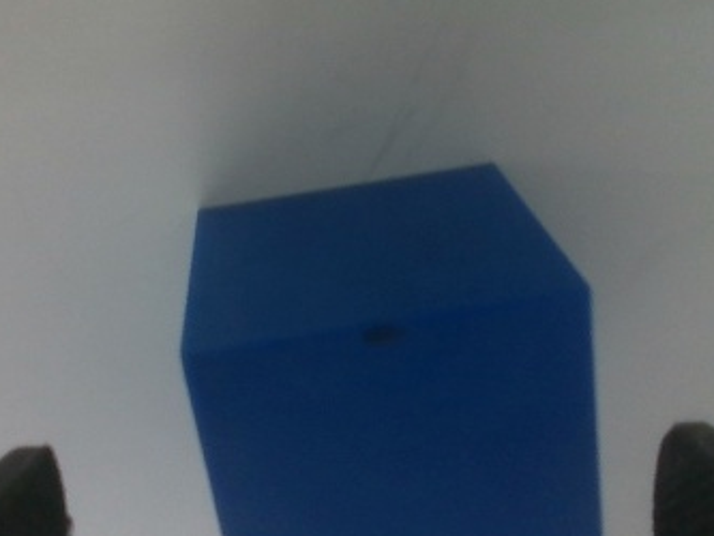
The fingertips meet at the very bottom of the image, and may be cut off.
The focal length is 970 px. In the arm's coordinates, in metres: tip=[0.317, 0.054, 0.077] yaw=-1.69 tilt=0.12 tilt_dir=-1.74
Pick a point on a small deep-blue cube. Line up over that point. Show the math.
Small deep-blue cube: pixel (391, 352)
Going straight down, the gripper lands at: (363, 502)
Error right in the picture ≈ 0.003 m
Error up in the picture ≈ 0.022 m
Picture right, in the arm's axes = (cos(yaw), sin(yaw)) = (cos(-1.69), sin(-1.69)) = (-0.119, -0.993)
Picture up, in the arm's axes = (-sin(yaw), cos(yaw)) = (0.993, -0.119)
Move = error right × picture right + error up × picture up = 0.003 × (-0.119, -0.993) + 0.022 × (0.993, -0.119) = (0.021, -0.006) m
Target = tip + move = (0.317, 0.054) + (0.021, -0.006) = (0.338, 0.048) m
Length of the move = √(0.021² + (-0.006)²) = 0.022 m
Lined up already (within 0.02 m)? 0.022 ≥ 0.02, so no
